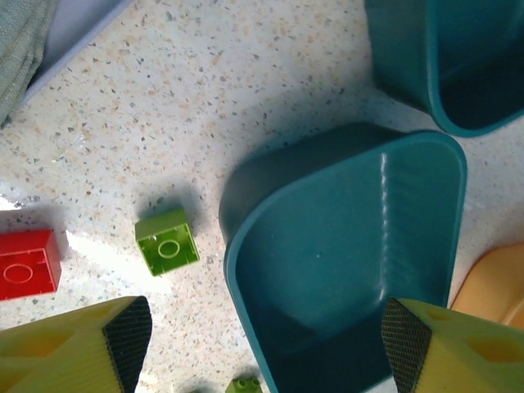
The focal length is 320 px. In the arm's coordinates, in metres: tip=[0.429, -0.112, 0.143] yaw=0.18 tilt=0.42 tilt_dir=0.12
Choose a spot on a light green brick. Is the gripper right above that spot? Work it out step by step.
Light green brick: at (168, 241)
Spot straight below the gripper: (183, 160)
Offset right in the image ≈ -0.018 m
Offset up in the image ≈ -0.048 m
Image right, in the arm's axes = (cos(yaw), sin(yaw)) = (cos(0.18), sin(0.18)) = (0.984, 0.179)
Image up, in the arm's axes = (-sin(yaw), cos(yaw)) = (-0.179, 0.984)
Move = offset right × image right + offset up × image up = -0.018 × (0.984, 0.179) + (-0.048) × (-0.179, 0.984) = (-0.009, -0.050) m
New position = tip + move = (0.429, -0.112) + (-0.009, -0.050) = (0.420, -0.162) m
Length of the move = √((-0.009)² + (-0.050)²) = 0.051 m
Lined up (within 0.02 m)? 0.051 ≥ 0.02, so no
